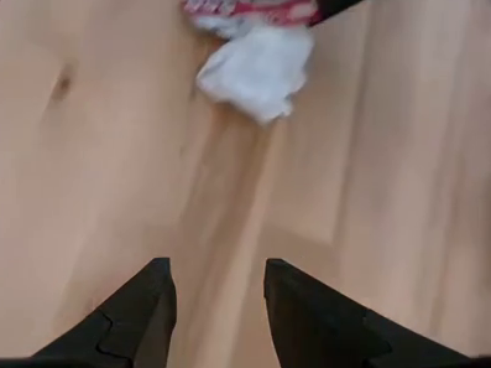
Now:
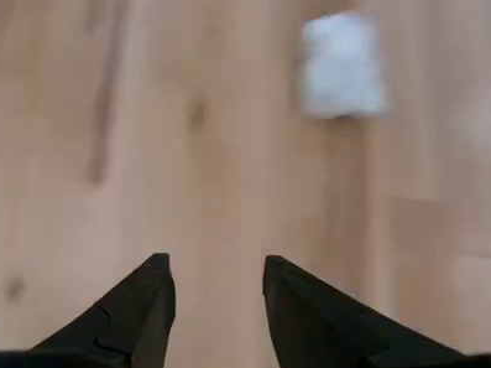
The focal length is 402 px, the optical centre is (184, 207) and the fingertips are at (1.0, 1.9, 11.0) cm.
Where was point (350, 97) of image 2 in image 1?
[260, 105]
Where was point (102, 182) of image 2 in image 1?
out of view
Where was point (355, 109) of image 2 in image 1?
[260, 114]
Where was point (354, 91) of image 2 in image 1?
[267, 101]
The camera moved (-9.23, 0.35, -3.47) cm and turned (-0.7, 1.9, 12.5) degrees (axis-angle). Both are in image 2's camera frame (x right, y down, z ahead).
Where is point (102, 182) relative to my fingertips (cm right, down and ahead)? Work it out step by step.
Match in image 1: out of view, so can't triangulate
Depth ≈ 22.3 cm
Right of the camera = (x - centre x) * depth / focal length = (102 - 184) * 22.3 / 402 = -4.5 cm
Down from the camera = (y - centre y) * depth / focal length = (182 - 207) * 22.3 / 402 = -1.4 cm
Offset = (right, down, depth) - fingertips = (-4.5, -1.4, 22.3) - (1.0, 1.9, 11.0) = (-5.5, -3.3, 11.3) cm
Between the fingers? no
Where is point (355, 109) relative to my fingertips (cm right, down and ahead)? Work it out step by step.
Match in image 1: (260, 114)
Lens distortion: small
With the camera's turn undone = (260, 114) rotated by (0.7, -1.9, -12.5) degrees = (224, 97)
Shift in x = 224 - 355 = -131 px
Pixels from centre = 224 - 184 = 40 px
Depth = (focal length * move right - pixels from centre * move ahead) / shift = (402 * (-9.23) - 40 * (-3.47)) / (-131) = (-3710.46 - (-138.8)) / (-131) = -3571.66 / (-131) = 27.3 cm
Right of the camera = (x - centre x) * depth / focal length = (355 - 184) * 27.3 / 402 = 11.6 cm
Down from the camera = (y - centre y) * depth / focal length = (109 - 207) * 27.3 / 402 = -6.7 cm
Offset = (right, down, depth) - fingertips = (11.6, -6.7, 27.3) - (1.0, 1.9, 11.0) = (10.6, -8.6, 16.3) cm
Between the fingers? no
